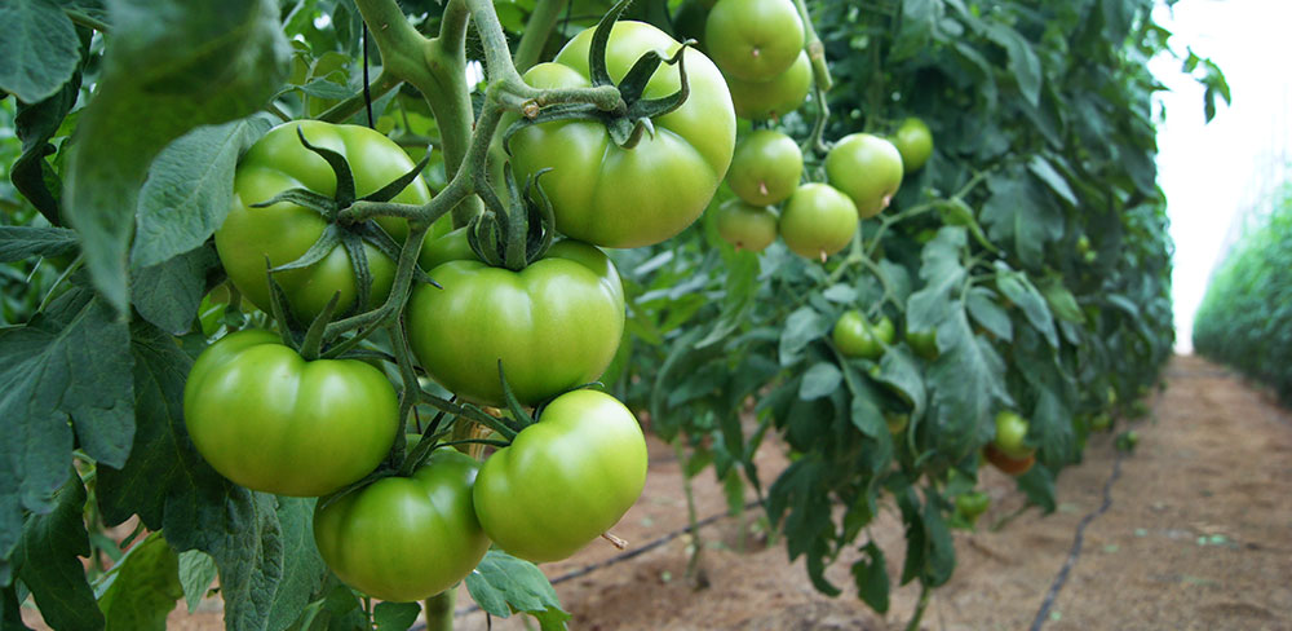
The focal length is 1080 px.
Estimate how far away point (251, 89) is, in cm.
28.4
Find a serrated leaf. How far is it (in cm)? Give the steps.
Pixel: (190, 190)
Opposite edges: (133, 269), (252, 117)
Size in the image = √((252 - 133)² + (269 - 117)²) = 193 px
Actual size ≈ 6.5 cm
Distance = focal length · actual size / size in the image = 1080 · 6.5 / 193 = 36.4 cm
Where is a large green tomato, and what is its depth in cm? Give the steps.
Pixel: (645, 170)
Opposite edges: (557, 229), (709, 61)
Size in the image = √((709 - 557)² + (229 - 61)²) = 227 px
Actual size ≈ 8.5 cm
Distance = focal length · actual size / size in the image = 1080 · 8.5 / 227 = 40.4 cm
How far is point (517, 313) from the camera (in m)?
0.391
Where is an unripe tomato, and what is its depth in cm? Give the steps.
Pixel: (306, 224)
Opposite edges: (244, 294), (379, 133)
Size in the image = √((379 - 244)² + (294 - 133)²) = 210 px
Actual size ≈ 7.6 cm
Distance = focal length · actual size / size in the image = 1080 · 7.6 / 210 = 39.1 cm
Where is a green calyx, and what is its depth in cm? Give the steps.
Pixel: (340, 226)
Opposite edges: (330, 318), (344, 157)
Size in the image = √((344 - 330)² + (318 - 157)²) = 162 px
Actual size ≈ 5.8 cm
Distance = focal length · actual size / size in the image = 1080 · 5.8 / 162 = 38.7 cm
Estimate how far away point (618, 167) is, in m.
0.396
